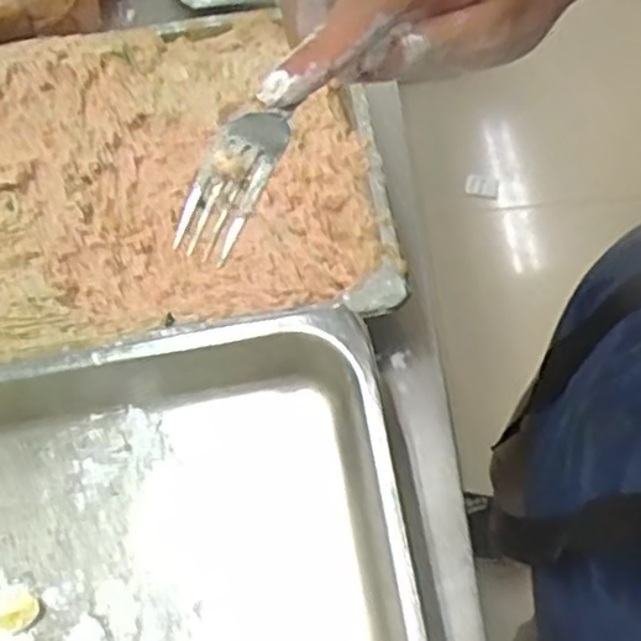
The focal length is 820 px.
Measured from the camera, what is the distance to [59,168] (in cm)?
69.1

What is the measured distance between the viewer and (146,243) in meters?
0.683

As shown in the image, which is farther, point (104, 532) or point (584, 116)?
point (584, 116)

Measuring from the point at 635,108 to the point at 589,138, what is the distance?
12.0 cm

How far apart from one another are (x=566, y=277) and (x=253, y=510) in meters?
1.453

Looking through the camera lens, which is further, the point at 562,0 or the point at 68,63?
the point at 68,63

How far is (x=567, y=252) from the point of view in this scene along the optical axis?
189.2 cm

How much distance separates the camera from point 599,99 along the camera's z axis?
5.756 ft

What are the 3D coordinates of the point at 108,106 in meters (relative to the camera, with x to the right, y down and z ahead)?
(-0.185, -0.186, 0.716)

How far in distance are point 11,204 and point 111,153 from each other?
0.096 m

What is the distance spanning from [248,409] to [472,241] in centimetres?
135.4

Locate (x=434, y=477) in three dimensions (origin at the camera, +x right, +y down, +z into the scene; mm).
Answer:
(87, 120, 628)

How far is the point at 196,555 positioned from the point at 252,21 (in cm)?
48.3

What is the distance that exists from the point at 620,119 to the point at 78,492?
156.3cm

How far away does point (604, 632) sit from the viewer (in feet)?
1.479

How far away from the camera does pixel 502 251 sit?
6.372ft

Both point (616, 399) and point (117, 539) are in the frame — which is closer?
point (616, 399)

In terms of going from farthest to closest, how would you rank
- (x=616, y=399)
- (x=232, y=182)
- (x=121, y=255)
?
(x=121, y=255), (x=616, y=399), (x=232, y=182)

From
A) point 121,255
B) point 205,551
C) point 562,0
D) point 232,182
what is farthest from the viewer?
point 121,255

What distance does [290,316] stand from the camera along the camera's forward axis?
589 mm

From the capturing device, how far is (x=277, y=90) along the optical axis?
0.309 meters

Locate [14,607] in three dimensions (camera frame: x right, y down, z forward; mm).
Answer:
(-215, 201, 578)

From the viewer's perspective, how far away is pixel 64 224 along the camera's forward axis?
0.661m
